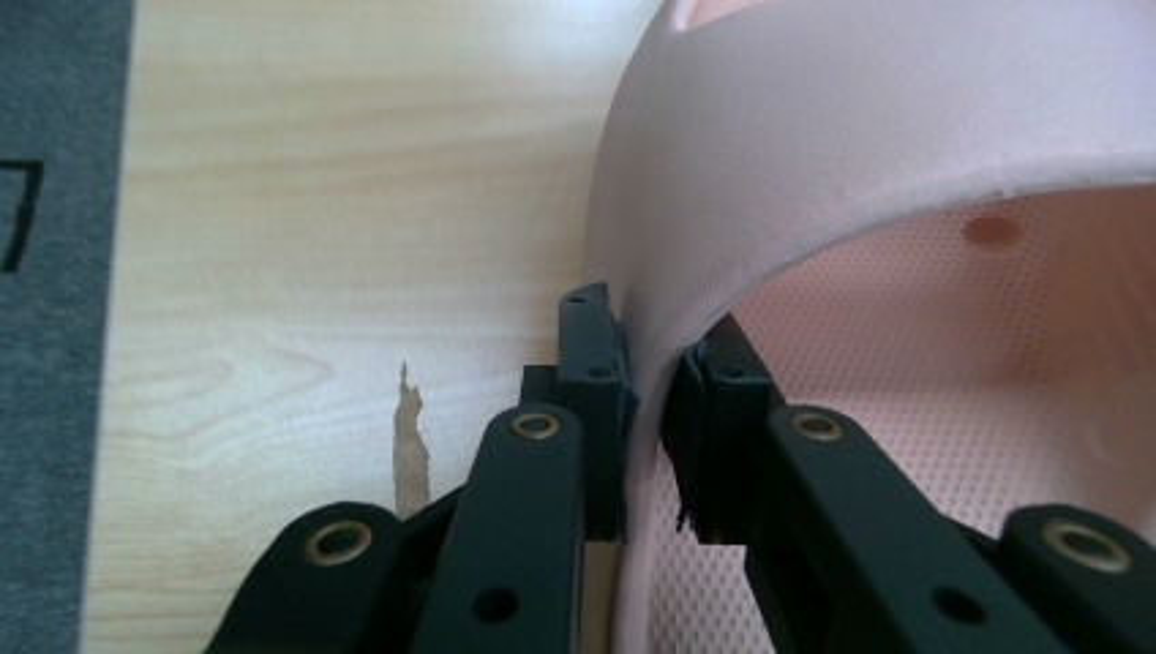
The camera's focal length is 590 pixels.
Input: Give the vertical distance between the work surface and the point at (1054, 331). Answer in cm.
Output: It's 3.5cm up.
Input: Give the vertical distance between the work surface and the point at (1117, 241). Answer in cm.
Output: Its height is 5.7cm.
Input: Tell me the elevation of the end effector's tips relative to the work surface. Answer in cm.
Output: The drop is 7.1cm.
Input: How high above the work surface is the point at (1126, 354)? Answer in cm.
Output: It's 4.8cm up.
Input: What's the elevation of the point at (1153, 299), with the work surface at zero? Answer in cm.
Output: Its height is 5.8cm.
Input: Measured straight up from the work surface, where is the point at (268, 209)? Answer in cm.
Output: Its height is 0.0cm.
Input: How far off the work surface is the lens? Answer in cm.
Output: The camera is at 17.3cm.
